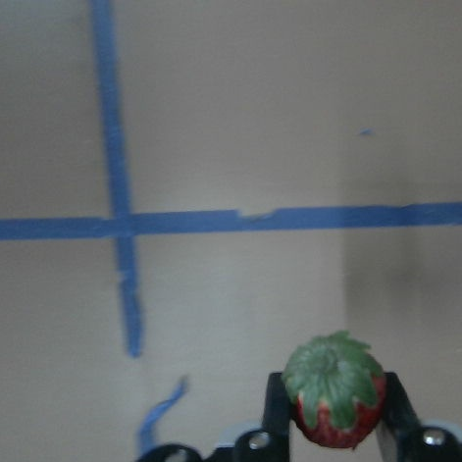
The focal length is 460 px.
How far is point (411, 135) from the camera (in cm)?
19.5
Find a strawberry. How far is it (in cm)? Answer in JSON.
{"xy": [334, 389], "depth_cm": 12.5}
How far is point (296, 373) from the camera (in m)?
0.14
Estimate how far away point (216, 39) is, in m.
0.20
